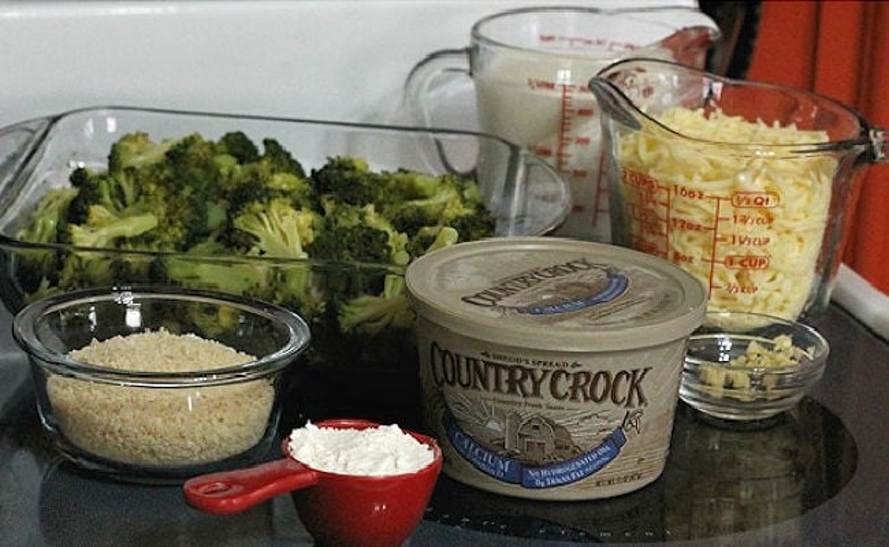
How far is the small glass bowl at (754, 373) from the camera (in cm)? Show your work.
Edges: (683, 366), (826, 366)
Actual span ≈ 6.4 cm
Apparent span = 826 − 683 = 143 px
Focal length ≈ 2480 px
Depth = focal length × actual span ÷ apparent span = 2480 × 6.4 ÷ 143 = 111.0 cm
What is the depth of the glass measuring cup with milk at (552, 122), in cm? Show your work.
Edges: (690, 6), (564, 235)
Actual span ≈ 13.6 cm
Apparent span = √((690 − 564)² + (235 − 6)²) = 261 px
Depth = focal length × actual span ÷ apparent span = 2480 × 13.6 ÷ 261 = 129.2 cm
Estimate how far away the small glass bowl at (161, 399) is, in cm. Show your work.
Edges: (11, 332), (311, 332)
Actual span ≈ 12.3 cm
Apparent span = 311 − 11 = 300 px
Depth = focal length × actual span ÷ apparent span = 2480 × 12.3 ÷ 300 = 101.7 cm
